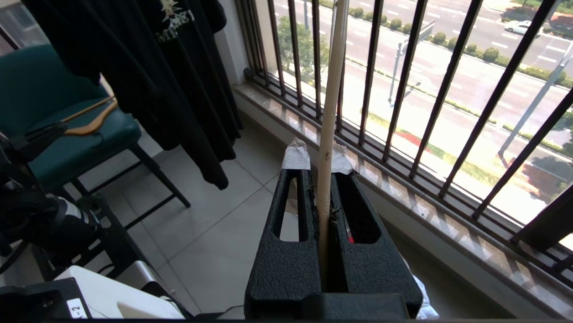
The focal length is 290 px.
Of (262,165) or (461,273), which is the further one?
(262,165)

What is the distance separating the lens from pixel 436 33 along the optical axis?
767mm

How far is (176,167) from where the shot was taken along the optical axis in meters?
1.759

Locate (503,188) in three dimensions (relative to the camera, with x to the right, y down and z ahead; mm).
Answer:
(677, 85, 908)

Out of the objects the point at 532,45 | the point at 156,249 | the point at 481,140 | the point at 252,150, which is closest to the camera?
the point at 532,45

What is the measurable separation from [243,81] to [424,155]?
1089 millimetres

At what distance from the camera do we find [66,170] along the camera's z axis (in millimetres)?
1051

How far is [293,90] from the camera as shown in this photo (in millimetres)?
1508

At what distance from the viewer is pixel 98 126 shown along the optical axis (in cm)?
110.7

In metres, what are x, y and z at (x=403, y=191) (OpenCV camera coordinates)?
(0.450, 0.115, 1.127)

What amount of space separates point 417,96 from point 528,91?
0.989 ft

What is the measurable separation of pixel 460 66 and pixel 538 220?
50.9cm

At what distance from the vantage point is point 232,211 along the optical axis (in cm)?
152.1

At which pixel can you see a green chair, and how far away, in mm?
(65, 110), 1205 mm

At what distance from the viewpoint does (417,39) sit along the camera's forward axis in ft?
2.687

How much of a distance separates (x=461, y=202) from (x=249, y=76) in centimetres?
122.3

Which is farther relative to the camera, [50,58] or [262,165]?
[262,165]

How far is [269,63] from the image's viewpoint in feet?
5.153
